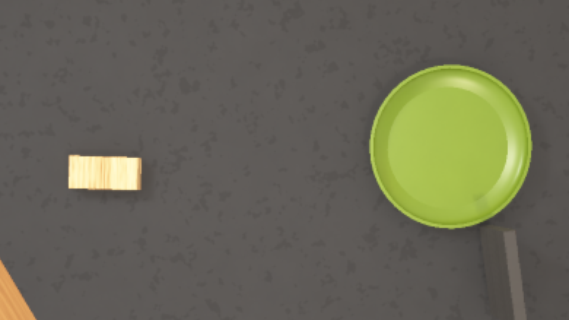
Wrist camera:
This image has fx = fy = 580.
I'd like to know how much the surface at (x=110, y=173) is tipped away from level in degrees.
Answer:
0 degrees
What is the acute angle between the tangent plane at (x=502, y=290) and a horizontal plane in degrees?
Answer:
90 degrees
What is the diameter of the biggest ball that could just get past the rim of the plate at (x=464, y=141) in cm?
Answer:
13 cm
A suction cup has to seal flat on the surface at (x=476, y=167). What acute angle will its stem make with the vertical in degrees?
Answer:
0 degrees
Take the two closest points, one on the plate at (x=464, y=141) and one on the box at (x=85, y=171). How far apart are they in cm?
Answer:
19 cm
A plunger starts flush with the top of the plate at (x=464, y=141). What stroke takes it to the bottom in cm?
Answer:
1 cm
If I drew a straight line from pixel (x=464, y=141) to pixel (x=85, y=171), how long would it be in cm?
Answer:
31 cm
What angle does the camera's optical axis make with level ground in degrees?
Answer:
87 degrees
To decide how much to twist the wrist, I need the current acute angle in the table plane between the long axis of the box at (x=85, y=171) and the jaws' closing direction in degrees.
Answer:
3 degrees
